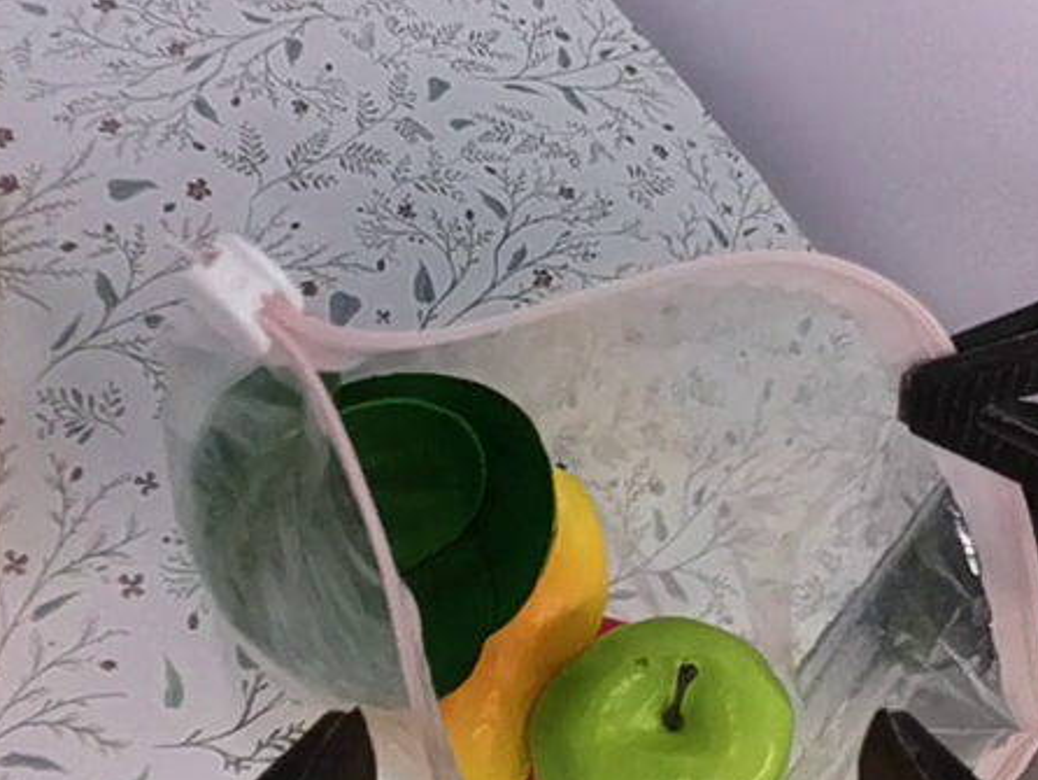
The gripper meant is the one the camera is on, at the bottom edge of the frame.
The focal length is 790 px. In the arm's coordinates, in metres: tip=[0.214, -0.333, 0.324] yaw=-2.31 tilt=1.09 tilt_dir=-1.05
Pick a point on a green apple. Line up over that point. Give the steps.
Green apple: at (659, 736)
Where the gripper would land: (285, 765)
Offset right in the picture ≈ 0.071 m
Offset up in the picture ≈ 0.012 m
Picture right, in the arm's axes = (cos(yaw), sin(yaw)) = (cos(-2.31), sin(-2.31)) = (-0.674, -0.739)
Picture up, in the arm's axes = (-sin(yaw), cos(yaw)) = (0.739, -0.674)
Move = offset right × picture right + offset up × picture up = 0.071 × (-0.674, -0.739) + 0.012 × (0.739, -0.674) = (-0.039, -0.061) m
New position = tip + move = (0.214, -0.333) + (-0.039, -0.061) = (0.175, -0.394) m
Distance to move = √((-0.039)² + (-0.061)²) = 0.072 m
Lined up before the move (within 0.02 m)? 0.072 ≥ 0.02, so no
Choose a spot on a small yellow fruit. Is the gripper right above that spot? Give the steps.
Small yellow fruit: at (557, 625)
Where the gripper would land: (285, 765)
Offset right in the picture ≈ 0.049 m
Offset up in the picture ≈ 0.046 m
Picture right, in the arm's axes = (cos(yaw), sin(yaw)) = (cos(-2.31), sin(-2.31)) = (-0.674, -0.739)
Picture up, in the arm's axes = (-sin(yaw), cos(yaw)) = (0.739, -0.674)
Move = offset right × picture right + offset up × picture up = 0.049 × (-0.674, -0.739) + 0.046 × (0.739, -0.674) = (0.001, -0.067) m
New position = tip + move = (0.214, -0.333) + (0.001, -0.067) = (0.215, -0.400) m
Distance to move = √(0.001² + (-0.067)²) = 0.067 m
Lined up (within 0.02 m)? 0.067 ≥ 0.02, so no
